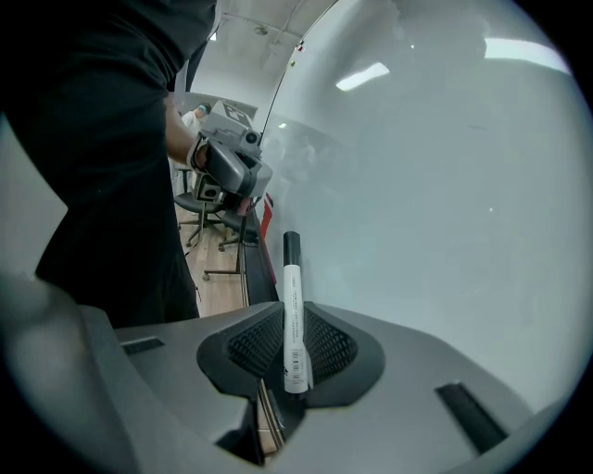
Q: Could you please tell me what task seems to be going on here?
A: The gripper seems to be holding a marker next to a whiteboard.
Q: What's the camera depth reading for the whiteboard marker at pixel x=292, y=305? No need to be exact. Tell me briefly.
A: About 4 inches from the camera.
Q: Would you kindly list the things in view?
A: Marker, gripper, whiteboard, person, handheld device, chairs, ceiling lights
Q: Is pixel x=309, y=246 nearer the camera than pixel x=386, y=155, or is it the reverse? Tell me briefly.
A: Pixel x=386, y=155.
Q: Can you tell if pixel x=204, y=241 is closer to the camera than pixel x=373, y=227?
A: nope
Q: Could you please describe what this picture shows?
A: A wide-angle view from a gripper shows its jaws around an upright white object with a black top, beside a glossy white surface, with a person in dark clothing and office chairs in the background.
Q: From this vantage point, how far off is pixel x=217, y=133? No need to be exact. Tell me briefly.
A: Roughly 6 inches from the viewpoint.
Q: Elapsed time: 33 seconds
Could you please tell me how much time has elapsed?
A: 33 seconds
